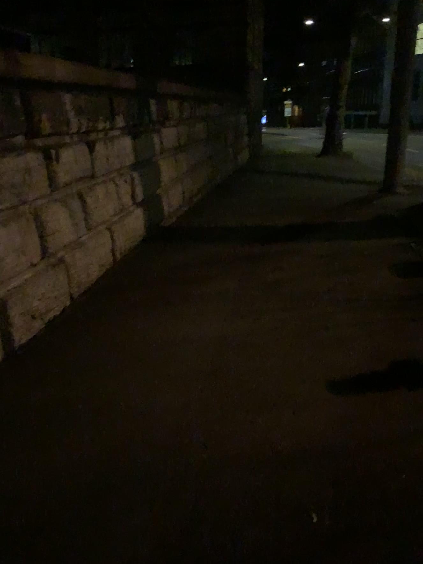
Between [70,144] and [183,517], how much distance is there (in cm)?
350

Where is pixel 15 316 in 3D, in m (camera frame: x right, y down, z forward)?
(-1.35, 0.24, 3.51)

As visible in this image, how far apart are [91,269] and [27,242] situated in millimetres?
1230

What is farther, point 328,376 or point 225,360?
point 225,360

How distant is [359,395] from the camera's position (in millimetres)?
2884

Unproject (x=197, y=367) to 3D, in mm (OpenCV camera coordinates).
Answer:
(-91, 547, 3278)

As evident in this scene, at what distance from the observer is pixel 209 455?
239 centimetres

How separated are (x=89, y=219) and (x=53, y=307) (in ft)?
3.82

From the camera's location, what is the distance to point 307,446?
2.45 metres

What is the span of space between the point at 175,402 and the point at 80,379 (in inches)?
26.3

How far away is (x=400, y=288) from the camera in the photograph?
471cm

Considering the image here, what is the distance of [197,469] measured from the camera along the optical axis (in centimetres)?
229

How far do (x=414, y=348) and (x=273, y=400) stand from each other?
1227mm

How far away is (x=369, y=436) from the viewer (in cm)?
251

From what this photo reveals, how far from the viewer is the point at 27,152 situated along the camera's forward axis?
3747mm

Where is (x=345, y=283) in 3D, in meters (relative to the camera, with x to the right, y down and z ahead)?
(1.28, 0.01, 4.87)

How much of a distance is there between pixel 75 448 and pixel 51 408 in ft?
1.43

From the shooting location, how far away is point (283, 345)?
3.57m

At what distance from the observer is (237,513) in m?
2.04
